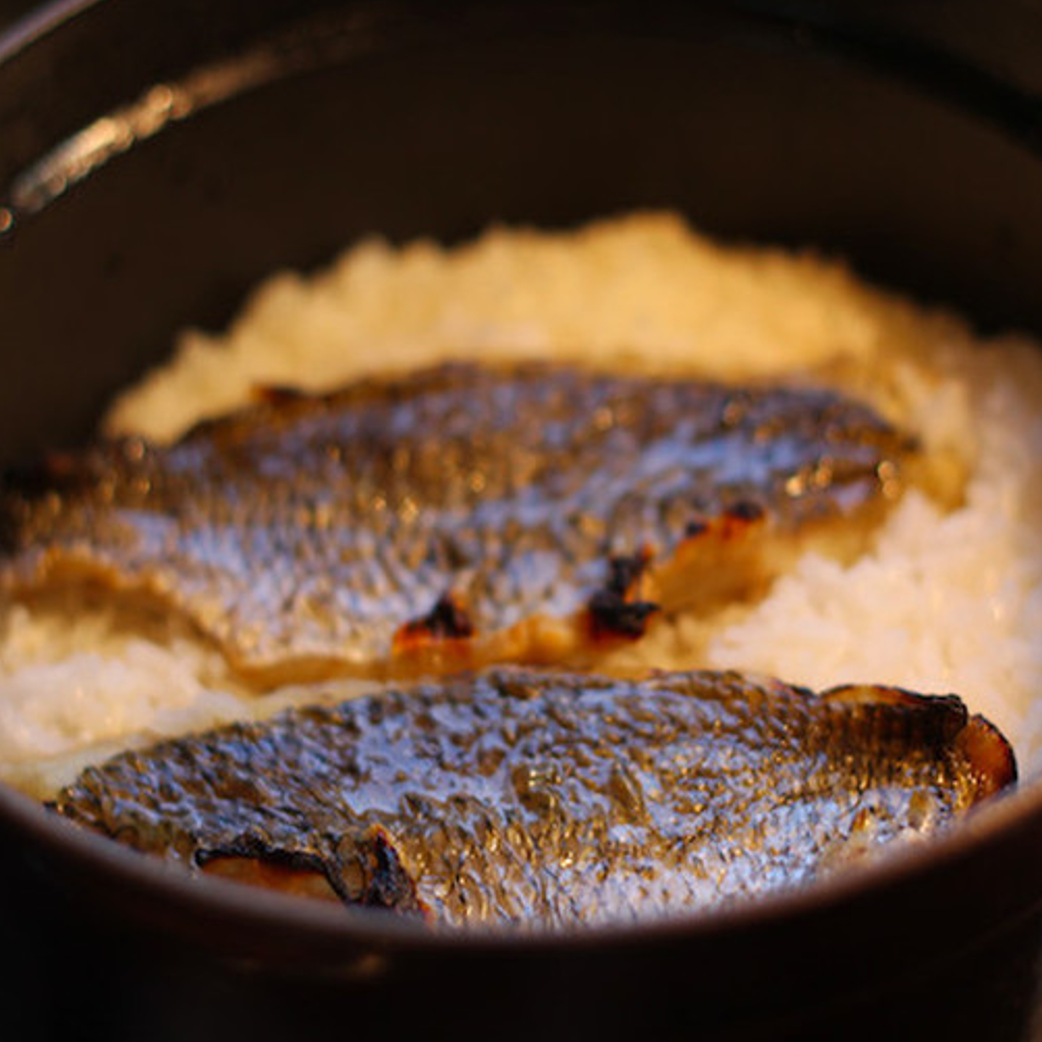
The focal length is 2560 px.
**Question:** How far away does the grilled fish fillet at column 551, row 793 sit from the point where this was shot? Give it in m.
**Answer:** It's roughly 0.355 m from the lens.

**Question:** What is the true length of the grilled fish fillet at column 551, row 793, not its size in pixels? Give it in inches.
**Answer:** Roughly 5.1 in at its longest.

